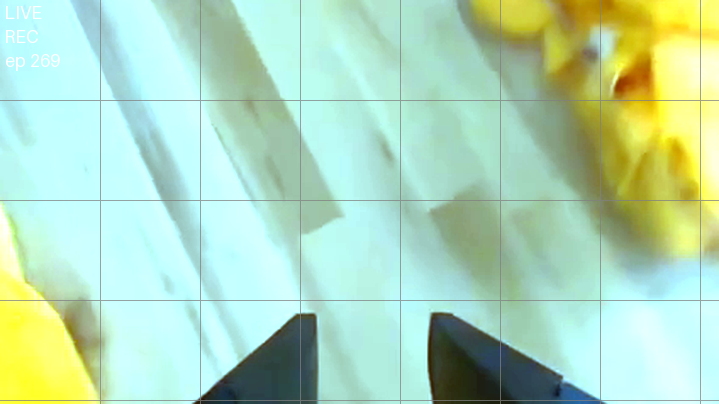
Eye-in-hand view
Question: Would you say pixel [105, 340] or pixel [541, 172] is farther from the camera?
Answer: pixel [541, 172]

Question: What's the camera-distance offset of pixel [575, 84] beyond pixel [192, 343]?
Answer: Approximately 0.048 meters.

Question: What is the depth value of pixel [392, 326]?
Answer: About 0.302 meters.

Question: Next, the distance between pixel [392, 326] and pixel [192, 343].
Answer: I get 0.109 meters.

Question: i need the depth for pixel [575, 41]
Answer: That's 0.328 meters.

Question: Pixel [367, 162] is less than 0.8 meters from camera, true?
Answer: Yes

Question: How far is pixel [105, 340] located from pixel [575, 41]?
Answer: Approximately 0.310 meters.

